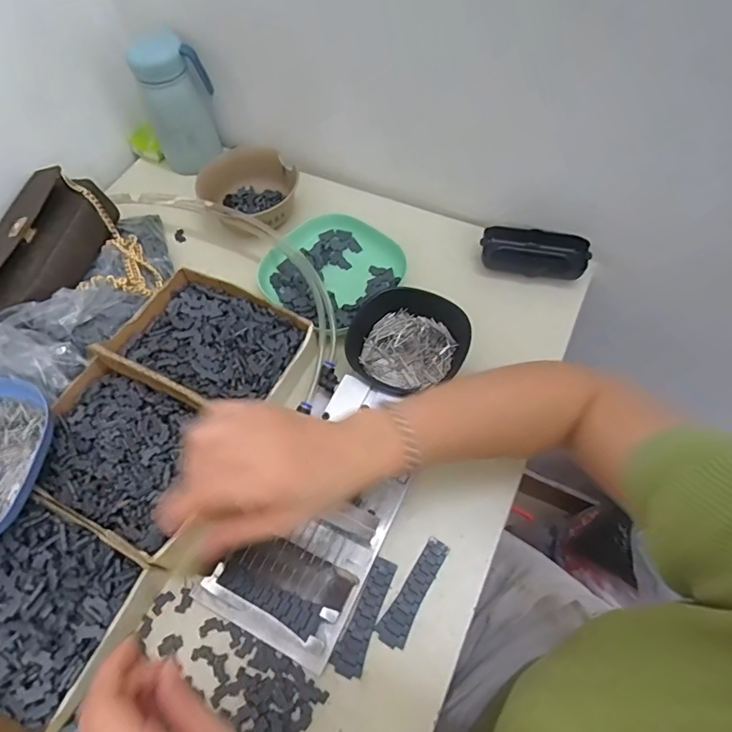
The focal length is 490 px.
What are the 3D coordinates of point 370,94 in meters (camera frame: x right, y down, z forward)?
(0.005, -0.293, 0.532)

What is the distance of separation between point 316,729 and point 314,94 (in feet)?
2.010

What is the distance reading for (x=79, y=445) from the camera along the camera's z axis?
431 millimetres

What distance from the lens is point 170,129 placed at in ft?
1.957

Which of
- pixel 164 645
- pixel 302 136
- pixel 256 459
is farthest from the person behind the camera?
pixel 302 136

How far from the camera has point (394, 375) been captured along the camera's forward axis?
0.461 m

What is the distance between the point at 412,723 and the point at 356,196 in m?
0.551

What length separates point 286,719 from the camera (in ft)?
1.154

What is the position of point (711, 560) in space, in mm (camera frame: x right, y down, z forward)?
(178, 100, 254)

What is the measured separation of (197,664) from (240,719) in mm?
52

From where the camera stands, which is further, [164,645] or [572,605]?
[572,605]

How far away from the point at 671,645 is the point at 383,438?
0.622 ft

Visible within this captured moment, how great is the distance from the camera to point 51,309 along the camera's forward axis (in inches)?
18.44

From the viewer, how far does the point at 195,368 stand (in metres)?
0.459

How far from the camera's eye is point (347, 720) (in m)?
0.351

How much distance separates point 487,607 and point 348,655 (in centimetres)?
21.4

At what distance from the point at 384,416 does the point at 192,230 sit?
39.9cm

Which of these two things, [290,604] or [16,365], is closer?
[290,604]

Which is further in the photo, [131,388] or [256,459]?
[131,388]

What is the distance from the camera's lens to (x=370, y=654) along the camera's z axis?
370 millimetres

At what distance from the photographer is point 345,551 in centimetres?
39.7

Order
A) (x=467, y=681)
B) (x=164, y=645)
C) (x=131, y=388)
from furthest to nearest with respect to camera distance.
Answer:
(x=467, y=681)
(x=131, y=388)
(x=164, y=645)

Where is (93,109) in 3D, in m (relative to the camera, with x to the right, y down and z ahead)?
(-0.339, -0.319, 0.610)
